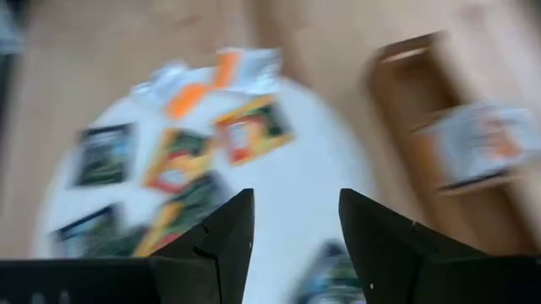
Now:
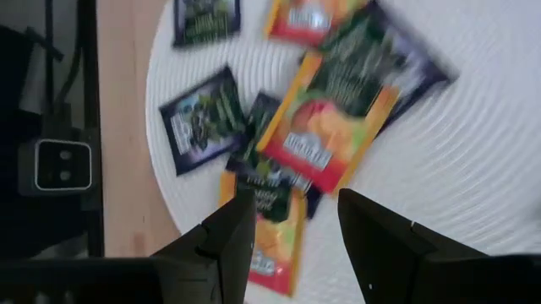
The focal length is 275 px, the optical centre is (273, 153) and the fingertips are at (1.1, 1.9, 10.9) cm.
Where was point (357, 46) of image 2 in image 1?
[202, 198]
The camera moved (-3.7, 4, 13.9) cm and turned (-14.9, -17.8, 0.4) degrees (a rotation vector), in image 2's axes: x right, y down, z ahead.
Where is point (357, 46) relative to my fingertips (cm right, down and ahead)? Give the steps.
Match in image 1: (202, 198)
Lens distortion: small
Without the rotation = (202, 198) rotated by (14.9, 17.8, -0.4) degrees = (290, 125)
Disparity in y = 125 - 46 = 79 px
Pixels from centre = 125 - 153 = -28 px
Depth = (focal length · move down - pixels from centre · move ahead) / disparity = (275 · 4 - (-28) · 13.9) / 79 = (1100 - (-389.2)) / 79 = 1489.2 / 79 = 18.9 cm
Right of the camera = (x - centre x) · depth / focal length = (357 - 273) · 18.9 / 275 = 5.8 cm
Down from the camera = (y - centre y) · depth / focal length = (46 - 153) · 18.9 / 275 = -7.4 cm
Offset = (right, down, depth) - fingertips = (5.8, -7.4, 18.9) - (1.1, 1.9, 10.9) = (4.7, -9.3, 8.0) cm
If I closed now, would that point be between the fingertips? no
